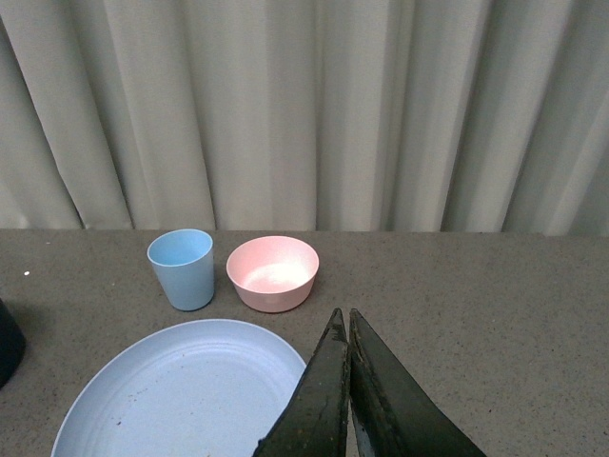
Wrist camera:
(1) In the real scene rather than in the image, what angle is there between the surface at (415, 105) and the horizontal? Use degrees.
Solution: approximately 89°
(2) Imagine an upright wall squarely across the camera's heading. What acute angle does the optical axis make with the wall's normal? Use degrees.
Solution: approximately 32°
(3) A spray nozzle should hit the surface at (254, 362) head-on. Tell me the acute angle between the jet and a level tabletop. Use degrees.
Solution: approximately 75°
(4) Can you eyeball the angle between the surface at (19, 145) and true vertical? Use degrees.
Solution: approximately 4°
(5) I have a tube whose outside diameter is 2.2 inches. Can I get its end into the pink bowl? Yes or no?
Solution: yes
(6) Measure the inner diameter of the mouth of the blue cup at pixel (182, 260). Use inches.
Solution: approximately 2.8 inches
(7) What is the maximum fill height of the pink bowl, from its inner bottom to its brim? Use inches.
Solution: approximately 1.8 inches
